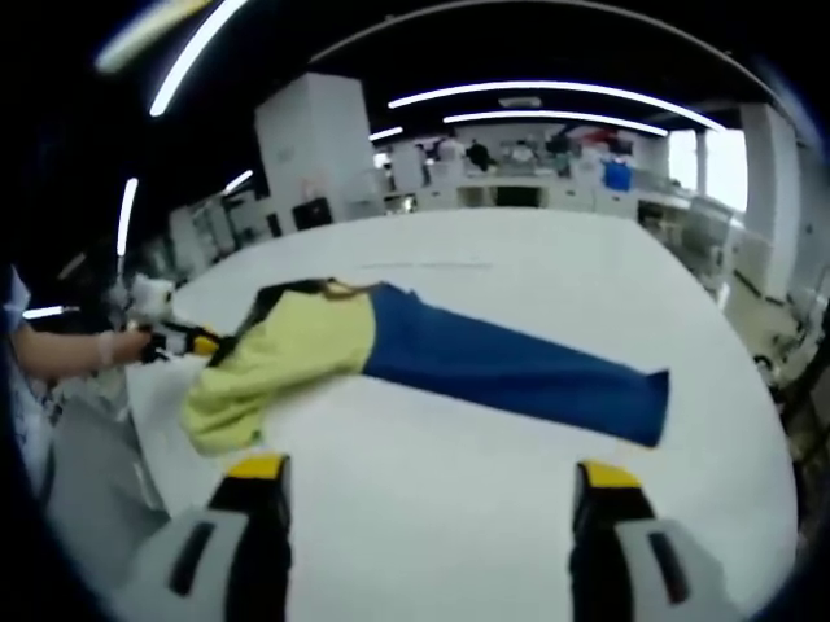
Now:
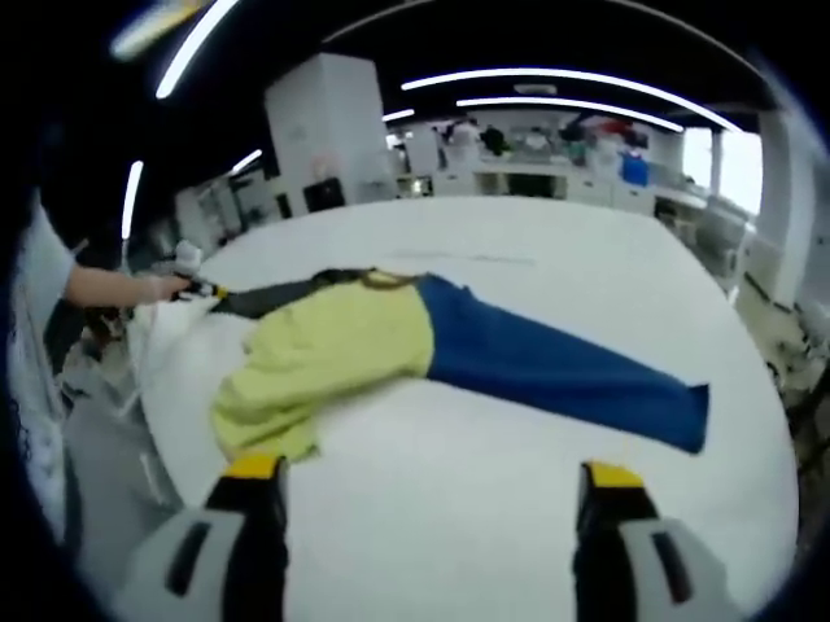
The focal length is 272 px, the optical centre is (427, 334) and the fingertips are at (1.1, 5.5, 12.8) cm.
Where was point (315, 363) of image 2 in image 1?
[268, 364]
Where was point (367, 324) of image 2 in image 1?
[320, 330]
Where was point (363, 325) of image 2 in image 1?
[316, 331]
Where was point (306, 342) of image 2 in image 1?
[263, 347]
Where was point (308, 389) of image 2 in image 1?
[255, 383]
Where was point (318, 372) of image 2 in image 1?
[269, 372]
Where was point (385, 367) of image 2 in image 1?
[327, 366]
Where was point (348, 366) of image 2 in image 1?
[294, 365]
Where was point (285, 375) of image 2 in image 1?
[243, 374]
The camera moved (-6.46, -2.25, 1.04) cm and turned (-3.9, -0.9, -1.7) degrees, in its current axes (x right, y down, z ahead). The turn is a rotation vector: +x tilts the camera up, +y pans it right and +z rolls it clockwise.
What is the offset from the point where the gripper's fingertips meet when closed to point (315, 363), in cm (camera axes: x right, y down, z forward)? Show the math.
Match in image 1: (268, 364)
Lens distortion: too large to triangulate
Estimated depth ≈ 30.6 cm
Right of the camera ≈ -13.4 cm
Down from the camera ≈ 3.5 cm
Offset = (right, down, depth) − fingertips = (-13.4, 3.5, 30.6) − (1.1, 5.5, 12.8) = (-14.5, -2.0, 17.8) cm
Between the fingers? no
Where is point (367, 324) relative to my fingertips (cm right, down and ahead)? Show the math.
Match in image 1: (320, 330)
Lens distortion: too large to triangulate
Estimated depth ≈ 36.0 cm
Right of the camera = (x − centre x) × depth / focal length = (367 − 427) × 36.0 / 272 = -7.9 cm
Down from the camera = (y − centre y) × depth / focal length = (324 − 334) × 36.0 / 272 = -1.3 cm
Offset = (right, down, depth) − fingertips = (-7.9, -1.3, 36.0) − (1.1, 5.5, 12.8) = (-9.0, -6.8, 23.2) cm
Between the fingers? no
